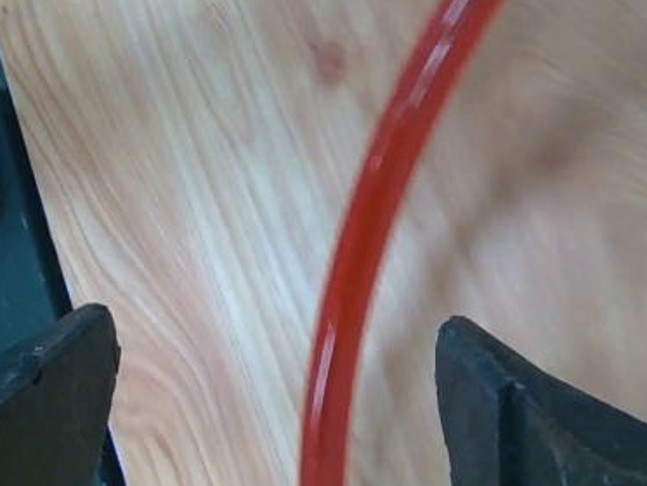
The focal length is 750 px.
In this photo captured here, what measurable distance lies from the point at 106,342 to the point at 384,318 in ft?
0.319

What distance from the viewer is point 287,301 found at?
0.229 m

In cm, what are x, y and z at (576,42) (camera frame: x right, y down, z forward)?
(7.1, -5.7, 21.1)

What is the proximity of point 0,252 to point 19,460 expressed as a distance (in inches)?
7.29

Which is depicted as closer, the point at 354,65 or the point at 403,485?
the point at 403,485

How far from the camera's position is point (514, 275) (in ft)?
0.683

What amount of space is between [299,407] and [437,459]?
0.142ft

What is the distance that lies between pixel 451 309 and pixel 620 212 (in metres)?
0.052

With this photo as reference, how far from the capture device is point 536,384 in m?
0.103

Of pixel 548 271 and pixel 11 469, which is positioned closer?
pixel 11 469

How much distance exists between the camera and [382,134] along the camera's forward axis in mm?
201

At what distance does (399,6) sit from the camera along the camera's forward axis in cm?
23.0

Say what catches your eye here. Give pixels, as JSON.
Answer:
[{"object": "red cable", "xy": [408, 118]}]

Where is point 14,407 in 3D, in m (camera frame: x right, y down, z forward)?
(-0.040, 0.021, 0.096)

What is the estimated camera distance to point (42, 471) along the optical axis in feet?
0.350

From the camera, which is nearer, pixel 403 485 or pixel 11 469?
pixel 11 469

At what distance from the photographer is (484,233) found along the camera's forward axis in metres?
0.212

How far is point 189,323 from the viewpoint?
0.239 metres
